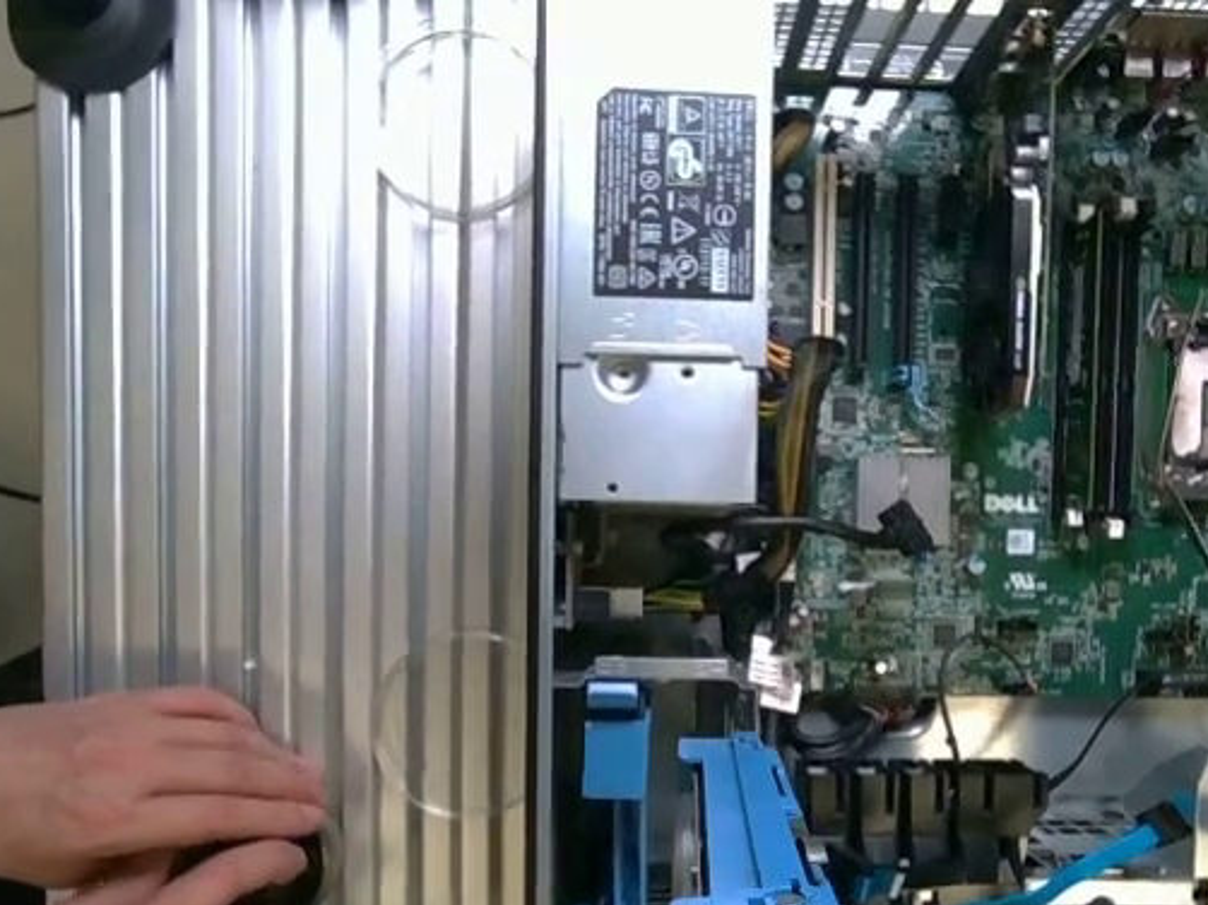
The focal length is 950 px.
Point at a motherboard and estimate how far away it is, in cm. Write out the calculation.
Pixel: (1158, 492)
Edges: (1091, 696), (1098, 56)
Apparent size = sqrt((1098 - 1091)**2 + (696 - 56)**2) = 640 px
True size ~ 30.4 cm
Distance from the camera = focal length * true size / apparent size = 950 * 30.4 / 640 = 45.1 cm
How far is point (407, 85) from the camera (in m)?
0.46
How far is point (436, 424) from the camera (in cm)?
46.7
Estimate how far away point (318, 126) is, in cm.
45.7
